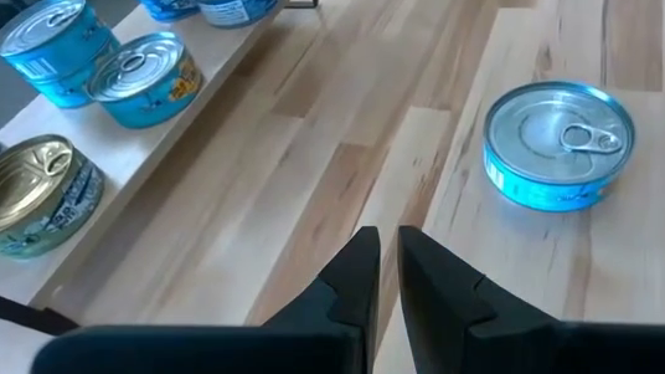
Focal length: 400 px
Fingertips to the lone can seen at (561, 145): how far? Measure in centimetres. 17.9 centimetres.
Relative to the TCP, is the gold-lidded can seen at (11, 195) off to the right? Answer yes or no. No.
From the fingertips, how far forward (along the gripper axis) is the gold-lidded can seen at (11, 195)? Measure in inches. 5.6 inches.
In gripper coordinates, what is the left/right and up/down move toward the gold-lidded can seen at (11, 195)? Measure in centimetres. Left by 23.4 centimetres; down by 4.5 centimetres.
